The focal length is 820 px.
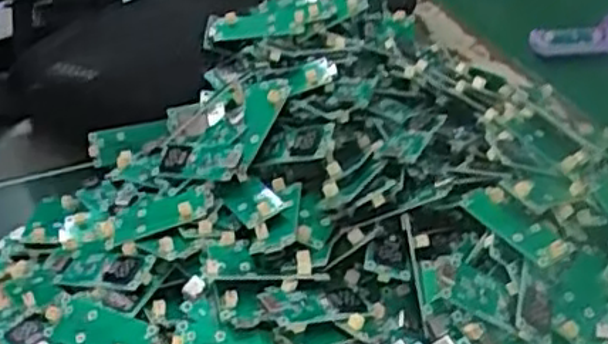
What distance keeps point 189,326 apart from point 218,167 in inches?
3.06

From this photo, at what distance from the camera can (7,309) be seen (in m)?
0.358

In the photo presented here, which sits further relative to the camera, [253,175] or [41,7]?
[41,7]

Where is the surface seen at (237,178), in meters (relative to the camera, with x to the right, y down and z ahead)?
(-0.030, 0.003, 0.372)

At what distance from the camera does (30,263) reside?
1.270ft

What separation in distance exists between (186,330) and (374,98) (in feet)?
0.516

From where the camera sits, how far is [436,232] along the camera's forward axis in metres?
0.366

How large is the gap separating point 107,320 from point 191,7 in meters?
0.230

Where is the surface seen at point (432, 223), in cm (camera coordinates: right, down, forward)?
(5.7, 2.3, 36.2)

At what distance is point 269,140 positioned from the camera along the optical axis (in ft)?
1.258

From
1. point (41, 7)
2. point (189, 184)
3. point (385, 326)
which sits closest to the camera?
point (385, 326)

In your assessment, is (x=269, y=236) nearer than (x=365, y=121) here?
Yes

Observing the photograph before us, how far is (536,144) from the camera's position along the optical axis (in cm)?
38.2

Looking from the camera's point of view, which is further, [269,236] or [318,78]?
[318,78]

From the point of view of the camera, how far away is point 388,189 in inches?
13.54

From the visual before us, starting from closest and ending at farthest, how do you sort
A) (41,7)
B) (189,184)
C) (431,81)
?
(189,184) → (431,81) → (41,7)

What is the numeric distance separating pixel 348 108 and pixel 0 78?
214 millimetres

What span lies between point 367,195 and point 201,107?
11.5 cm

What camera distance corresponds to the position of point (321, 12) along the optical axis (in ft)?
1.456

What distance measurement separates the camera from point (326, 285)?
33.5cm

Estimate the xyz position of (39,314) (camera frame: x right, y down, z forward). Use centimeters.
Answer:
(-10.9, 5.9, 33.9)

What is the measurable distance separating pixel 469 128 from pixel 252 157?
107 mm

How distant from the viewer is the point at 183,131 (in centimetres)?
40.0
